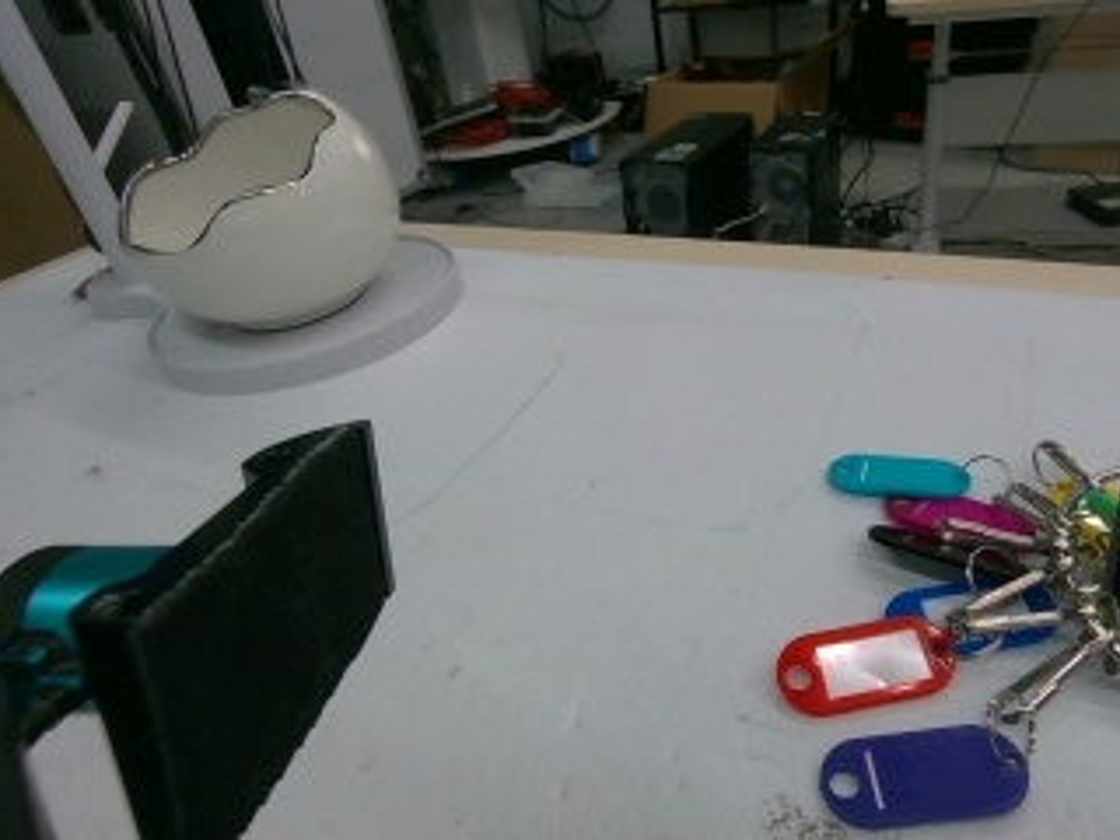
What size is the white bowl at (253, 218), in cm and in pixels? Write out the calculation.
Real size ~ 12.1 cm
Opposite edges: (163, 292), (372, 146)
Size in the image = sqrt((372 - 163)**2 + (292 - 146)**2) = 255 px
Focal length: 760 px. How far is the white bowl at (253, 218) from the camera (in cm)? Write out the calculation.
Depth = focal length * real size / size in the image = 760 * 12.1 / 255 = 36.1 cm
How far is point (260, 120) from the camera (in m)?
0.411
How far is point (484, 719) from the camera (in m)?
0.206
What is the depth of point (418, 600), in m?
0.245
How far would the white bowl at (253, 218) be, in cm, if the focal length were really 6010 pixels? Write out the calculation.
Depth = focal length * real size / size in the image = 6010 * 12.1 / 255 = 285.2 cm
